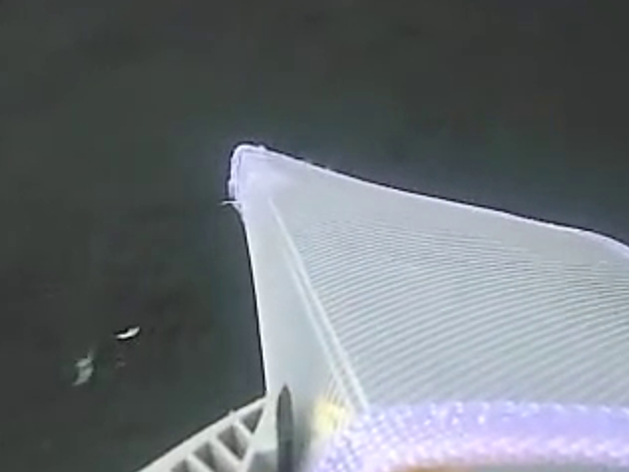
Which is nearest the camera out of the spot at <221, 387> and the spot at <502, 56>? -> spot at <221, 387>
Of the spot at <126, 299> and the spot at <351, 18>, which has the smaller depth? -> spot at <126, 299>
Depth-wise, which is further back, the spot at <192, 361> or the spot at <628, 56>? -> spot at <628, 56>
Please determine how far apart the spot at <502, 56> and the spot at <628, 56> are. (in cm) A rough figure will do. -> 5
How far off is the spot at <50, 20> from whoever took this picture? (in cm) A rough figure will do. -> 40
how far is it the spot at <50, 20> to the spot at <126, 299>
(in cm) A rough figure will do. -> 14
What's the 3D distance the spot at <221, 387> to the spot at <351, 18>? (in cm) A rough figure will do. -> 17
